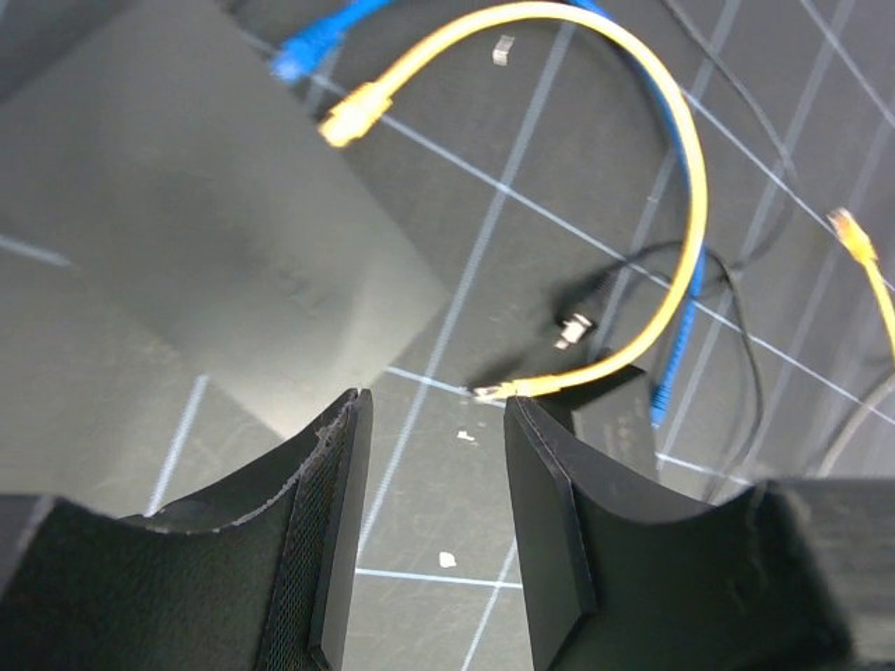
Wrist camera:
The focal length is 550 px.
- In this picture, how far from the camera is the yellow plug at x=353, y=118? (Unit: centimetres) Roughly is fine. Digits only.
= 23
- Can you confirm the jaws are lined up with the yellow plug at x=353, y=118 to within 2 centimeters?
= nope
